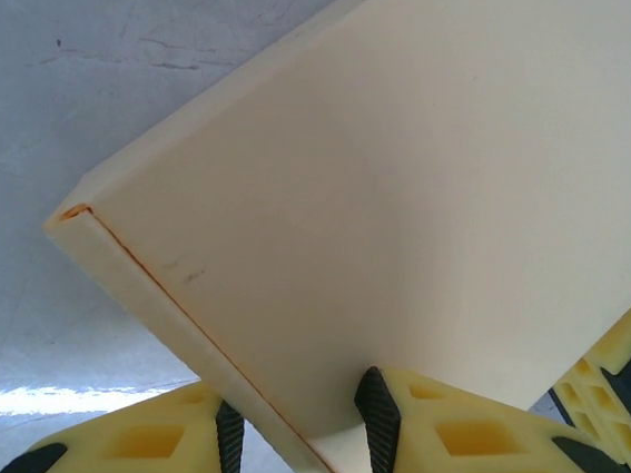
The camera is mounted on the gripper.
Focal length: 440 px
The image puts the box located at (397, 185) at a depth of 0.083m.
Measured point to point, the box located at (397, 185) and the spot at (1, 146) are 0.081m apart.
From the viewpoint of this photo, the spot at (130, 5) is 0.091m away.
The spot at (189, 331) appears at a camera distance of 0.073m.
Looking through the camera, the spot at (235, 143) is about 0.071m away.
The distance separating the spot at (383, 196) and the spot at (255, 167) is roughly 0.025m.
